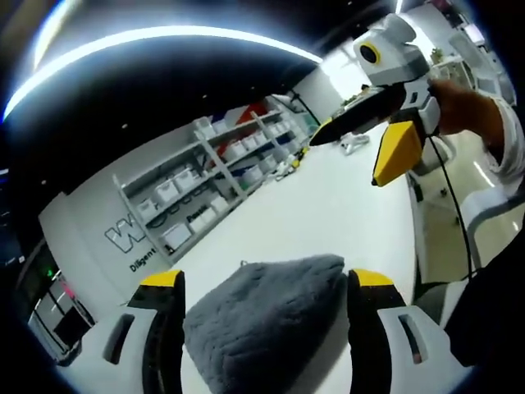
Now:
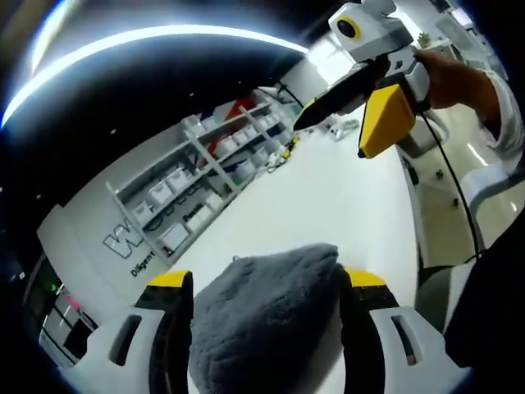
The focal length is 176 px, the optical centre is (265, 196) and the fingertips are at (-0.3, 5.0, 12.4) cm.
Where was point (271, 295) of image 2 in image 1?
[282, 298]
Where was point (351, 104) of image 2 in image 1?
[365, 125]
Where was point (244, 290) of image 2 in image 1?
[255, 293]
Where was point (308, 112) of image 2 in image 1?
[325, 130]
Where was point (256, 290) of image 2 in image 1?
[267, 293]
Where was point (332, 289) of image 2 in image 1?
[337, 296]
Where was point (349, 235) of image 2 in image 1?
[354, 249]
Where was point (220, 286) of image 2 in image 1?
[230, 288]
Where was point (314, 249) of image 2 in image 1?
[322, 259]
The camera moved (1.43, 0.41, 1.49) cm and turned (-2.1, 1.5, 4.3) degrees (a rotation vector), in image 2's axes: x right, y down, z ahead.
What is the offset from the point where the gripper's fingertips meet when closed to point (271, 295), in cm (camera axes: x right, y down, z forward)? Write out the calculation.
Same point in image 1: (282, 298)
Lens distortion: too large to triangulate
Depth: about 13.0 cm
Right of the camera: about 0.4 cm
Down from the camera: about 8.3 cm
From the fingertips = (right, down, depth) - fingertips = (0.4, 8.3, 13.0) - (-0.3, 5.0, 12.4) = (0.7, 3.3, 0.6) cm
Would the fingertips close on that exact spot? no
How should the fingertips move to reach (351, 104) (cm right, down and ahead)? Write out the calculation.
Same point in image 1: (365, 125)
Lens distortion: too large to triangulate
Depth: about 18.3 cm
Right of the camera: about 11.0 cm
Down from the camera: about -11.7 cm
From the fingertips = (right, down, depth) - fingertips = (11.0, -11.7, 18.3) - (-0.3, 5.0, 12.4) = (11.3, -16.7, 5.9) cm
Would the fingertips close on that exact spot? no
